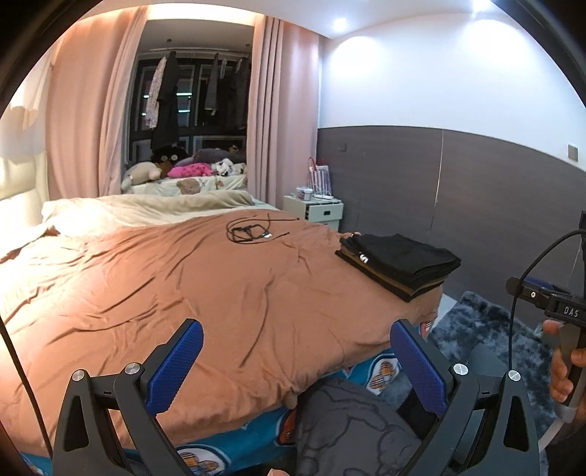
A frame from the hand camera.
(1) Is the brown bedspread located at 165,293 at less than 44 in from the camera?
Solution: yes
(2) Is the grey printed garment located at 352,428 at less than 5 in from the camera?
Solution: no
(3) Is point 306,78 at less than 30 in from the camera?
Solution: no
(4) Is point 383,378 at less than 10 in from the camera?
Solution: no
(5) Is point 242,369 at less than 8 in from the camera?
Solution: no
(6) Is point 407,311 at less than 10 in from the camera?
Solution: no
